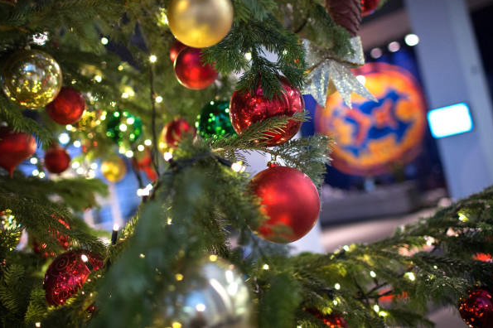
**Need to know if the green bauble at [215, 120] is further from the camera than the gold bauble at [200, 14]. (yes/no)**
yes

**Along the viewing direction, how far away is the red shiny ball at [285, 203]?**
59.1 cm

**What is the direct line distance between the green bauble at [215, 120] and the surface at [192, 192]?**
46.4 cm

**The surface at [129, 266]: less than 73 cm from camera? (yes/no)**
yes

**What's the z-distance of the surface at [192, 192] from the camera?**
50.1 cm

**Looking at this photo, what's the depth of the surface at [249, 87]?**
67.0 cm

